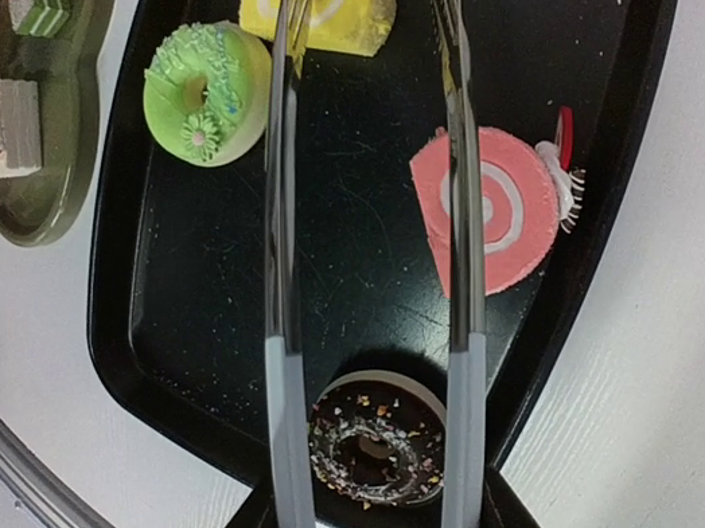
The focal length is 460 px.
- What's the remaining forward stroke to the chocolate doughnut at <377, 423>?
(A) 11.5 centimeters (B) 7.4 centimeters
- (B)
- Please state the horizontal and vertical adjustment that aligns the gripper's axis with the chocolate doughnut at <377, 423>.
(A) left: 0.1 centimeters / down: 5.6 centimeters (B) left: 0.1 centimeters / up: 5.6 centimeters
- (A)
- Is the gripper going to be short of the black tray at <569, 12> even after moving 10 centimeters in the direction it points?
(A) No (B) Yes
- (B)
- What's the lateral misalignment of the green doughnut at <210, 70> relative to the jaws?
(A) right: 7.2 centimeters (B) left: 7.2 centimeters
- (B)
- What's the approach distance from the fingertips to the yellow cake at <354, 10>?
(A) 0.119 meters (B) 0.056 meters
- (A)
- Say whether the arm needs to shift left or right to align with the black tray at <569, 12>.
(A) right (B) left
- (A)
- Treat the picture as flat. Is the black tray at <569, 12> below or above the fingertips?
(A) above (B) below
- (A)
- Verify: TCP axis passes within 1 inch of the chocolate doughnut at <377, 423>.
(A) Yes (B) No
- (B)
